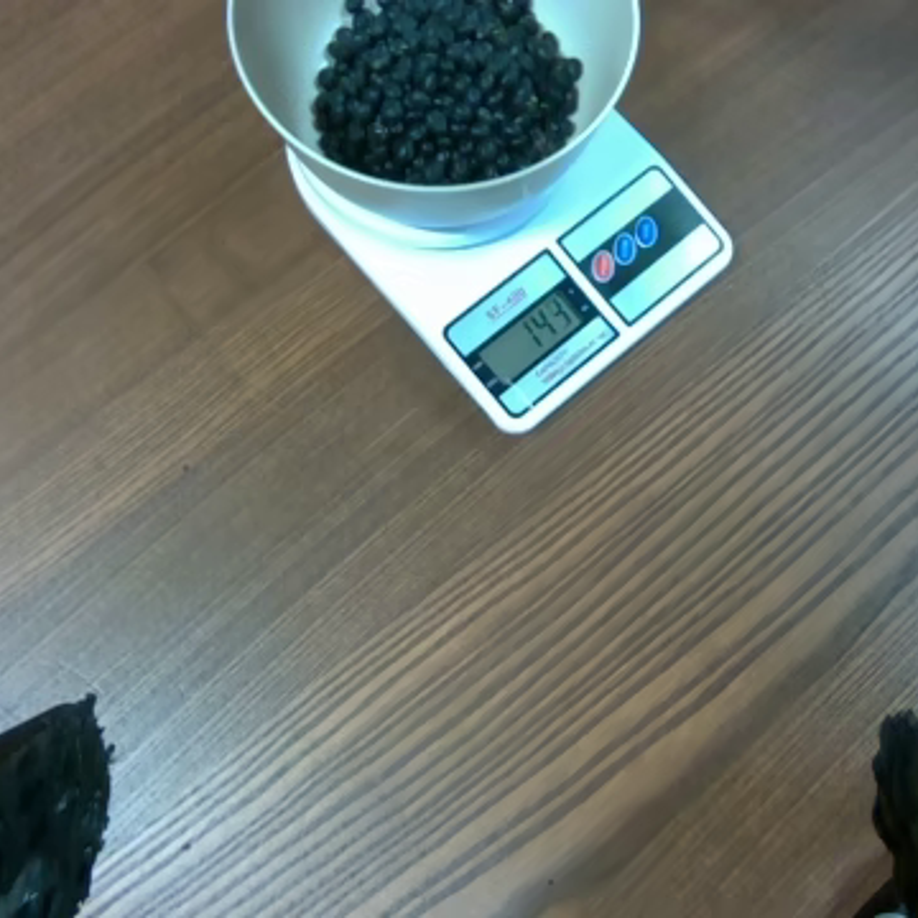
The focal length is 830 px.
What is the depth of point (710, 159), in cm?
44.0
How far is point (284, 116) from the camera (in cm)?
35.7
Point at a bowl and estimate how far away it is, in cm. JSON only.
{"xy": [488, 202], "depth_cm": 33.9}
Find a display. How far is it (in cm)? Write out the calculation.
Position in the image: (549, 320)
Edge pixels: (490, 370), (572, 305)
Apparent size = sqrt((572 - 490)^2 + (370 - 305)^2) = 105 px
Real size ≈ 5.1 cm
Distance = focal length * real size / apparent size = 830 * 5.1 / 105 = 40.3 cm
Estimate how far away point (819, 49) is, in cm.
45.8
